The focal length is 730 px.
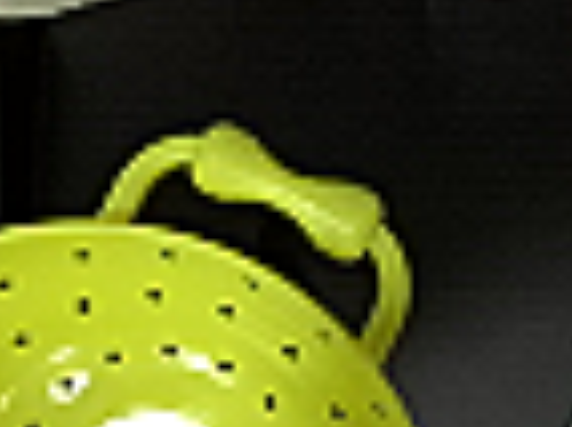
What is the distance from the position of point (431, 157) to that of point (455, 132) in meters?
0.02

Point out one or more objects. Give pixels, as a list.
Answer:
- loop handle (294, 205)

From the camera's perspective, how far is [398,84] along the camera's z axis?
42.9 cm

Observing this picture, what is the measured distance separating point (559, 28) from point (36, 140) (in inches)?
15.04

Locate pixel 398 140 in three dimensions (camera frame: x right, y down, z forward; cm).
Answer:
(6.6, -4.2, 42.4)

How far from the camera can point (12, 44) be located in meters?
0.57

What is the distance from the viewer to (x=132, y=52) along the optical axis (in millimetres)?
563

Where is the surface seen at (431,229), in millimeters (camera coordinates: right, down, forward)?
(82, 9, 408)

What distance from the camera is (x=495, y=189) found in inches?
15.75

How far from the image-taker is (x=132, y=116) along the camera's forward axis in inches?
21.61

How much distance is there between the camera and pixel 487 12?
16.36 inches

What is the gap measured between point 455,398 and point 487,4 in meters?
0.22

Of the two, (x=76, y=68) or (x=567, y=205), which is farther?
(x=76, y=68)

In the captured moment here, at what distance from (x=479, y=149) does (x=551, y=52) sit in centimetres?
6.6

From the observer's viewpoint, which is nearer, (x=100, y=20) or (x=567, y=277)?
(x=567, y=277)

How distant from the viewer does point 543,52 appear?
40.2 centimetres

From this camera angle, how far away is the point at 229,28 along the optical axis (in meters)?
0.53
